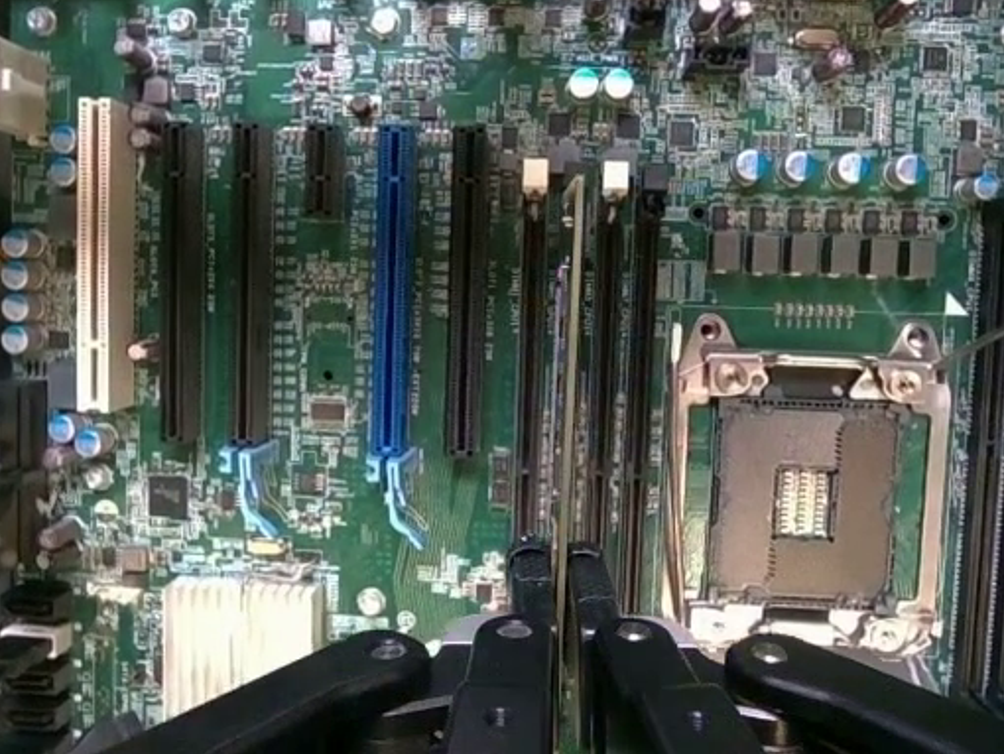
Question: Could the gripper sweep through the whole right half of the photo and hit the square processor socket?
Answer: yes

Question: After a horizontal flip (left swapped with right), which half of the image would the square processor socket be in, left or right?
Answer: left

